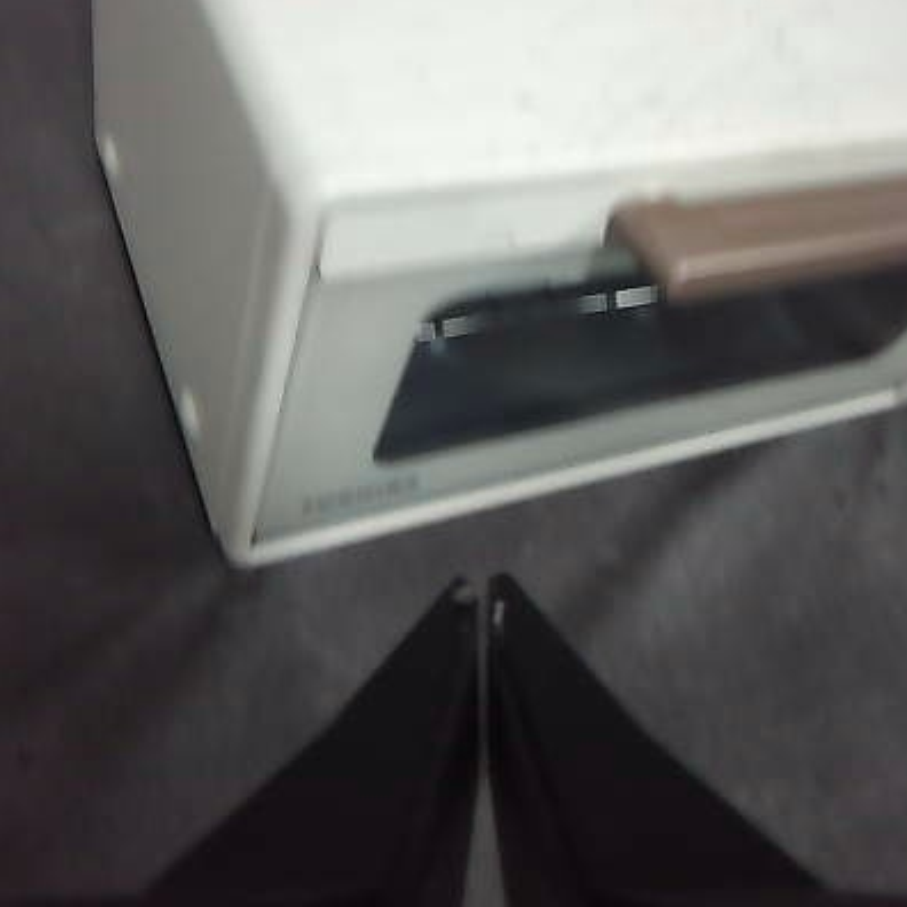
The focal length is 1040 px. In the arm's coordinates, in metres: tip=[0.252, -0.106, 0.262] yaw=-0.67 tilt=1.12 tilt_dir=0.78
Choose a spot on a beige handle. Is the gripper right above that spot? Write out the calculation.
Beige handle: pixel (834, 230)
Spot straight below the gripper: below the image
Gap right in the image ≈ 0.100 m
Gap up in the image ≈ 0.140 m
Image right, in the arm's axes = (cos(yaw), sin(yaw)) = (cos(-0.67), sin(-0.67)) = (0.784, -0.621)
Image up, in the arm's axes = (-sin(yaw), cos(yaw)) = (0.621, 0.784)
Move = gap right * image right + gap up * image up = 0.100 * (0.784, -0.621) + 0.140 * (0.621, 0.784) = (0.165, 0.048) m
Target = tip + move = (0.252, -0.106) + (0.165, 0.048) = (0.417, -0.058) m
Length of the move = sqrt(0.165^2 + 0.048^2) = 0.172 m
Lined up (within 0.02 m)? 0.172 >= 0.02, so no
